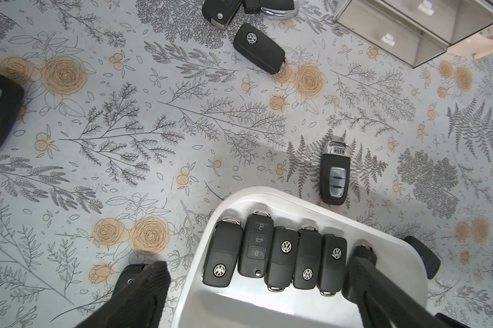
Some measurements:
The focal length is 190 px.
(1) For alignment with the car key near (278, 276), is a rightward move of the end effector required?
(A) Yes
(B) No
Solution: A
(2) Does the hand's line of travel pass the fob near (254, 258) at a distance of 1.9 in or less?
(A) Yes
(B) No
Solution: B
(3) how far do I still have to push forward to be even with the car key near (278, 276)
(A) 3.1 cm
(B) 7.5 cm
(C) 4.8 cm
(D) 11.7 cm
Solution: B
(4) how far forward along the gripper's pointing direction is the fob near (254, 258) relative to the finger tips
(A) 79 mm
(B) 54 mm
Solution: A
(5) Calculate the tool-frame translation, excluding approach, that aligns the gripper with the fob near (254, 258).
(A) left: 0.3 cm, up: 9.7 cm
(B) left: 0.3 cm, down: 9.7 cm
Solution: B
